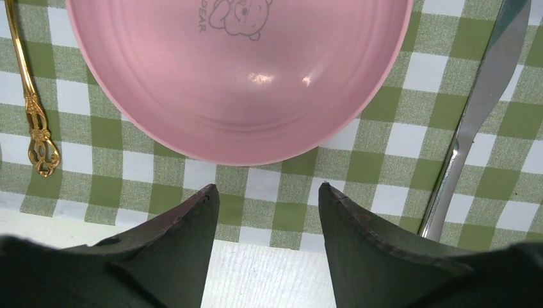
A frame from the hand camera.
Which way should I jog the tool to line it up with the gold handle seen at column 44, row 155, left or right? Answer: left
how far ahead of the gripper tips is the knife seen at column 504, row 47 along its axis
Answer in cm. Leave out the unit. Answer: 8.7
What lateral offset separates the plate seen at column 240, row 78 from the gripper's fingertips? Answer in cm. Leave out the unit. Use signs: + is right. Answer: -2.1
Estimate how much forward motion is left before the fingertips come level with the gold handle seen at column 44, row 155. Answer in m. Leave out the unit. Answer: 0.058
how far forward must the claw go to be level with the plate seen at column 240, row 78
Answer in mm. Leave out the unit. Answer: 81
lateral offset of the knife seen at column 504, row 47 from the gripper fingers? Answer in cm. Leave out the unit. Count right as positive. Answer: 15.3
